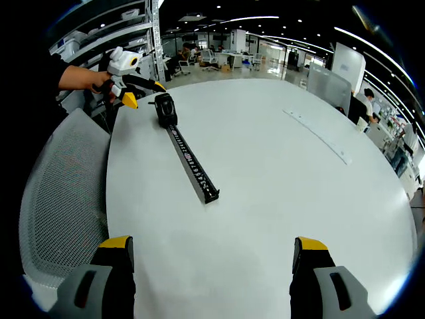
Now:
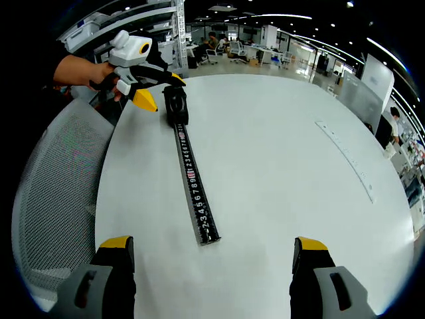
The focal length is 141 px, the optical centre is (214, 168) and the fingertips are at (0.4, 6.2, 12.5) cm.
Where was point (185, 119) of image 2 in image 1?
[175, 120]
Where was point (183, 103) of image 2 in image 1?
[172, 107]
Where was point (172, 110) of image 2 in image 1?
[164, 114]
